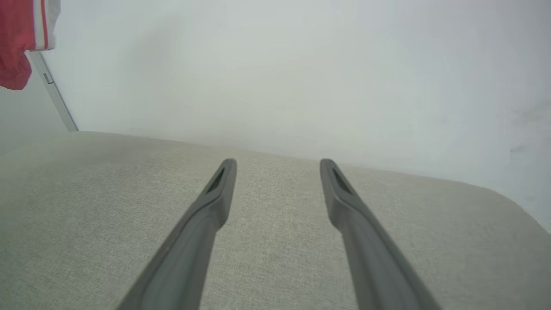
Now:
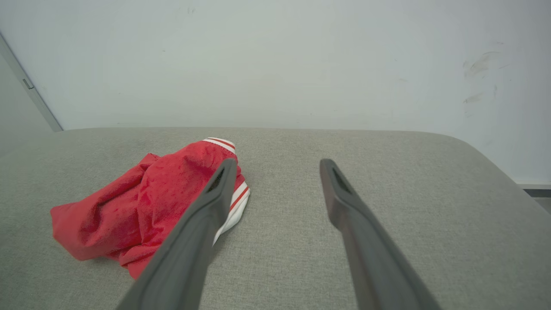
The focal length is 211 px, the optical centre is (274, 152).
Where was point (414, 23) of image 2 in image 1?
[465, 61]
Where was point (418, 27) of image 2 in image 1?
[469, 66]
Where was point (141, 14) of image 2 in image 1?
[170, 22]
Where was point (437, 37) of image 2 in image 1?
[488, 79]
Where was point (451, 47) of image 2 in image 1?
[503, 91]
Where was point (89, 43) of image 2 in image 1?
[113, 45]
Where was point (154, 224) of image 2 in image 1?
hidden
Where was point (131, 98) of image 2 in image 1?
[149, 105]
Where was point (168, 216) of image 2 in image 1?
hidden
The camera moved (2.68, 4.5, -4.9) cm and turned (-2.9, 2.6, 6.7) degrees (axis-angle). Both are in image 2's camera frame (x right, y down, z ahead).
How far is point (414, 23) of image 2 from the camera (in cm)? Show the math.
Match in image 1: (465, 61)
Lens distortion: too large to triangulate
Depth ≈ 47.8 cm
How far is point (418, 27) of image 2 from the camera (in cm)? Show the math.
Match in image 1: (469, 66)
Lens distortion: too large to triangulate
Depth ≈ 48.1 cm
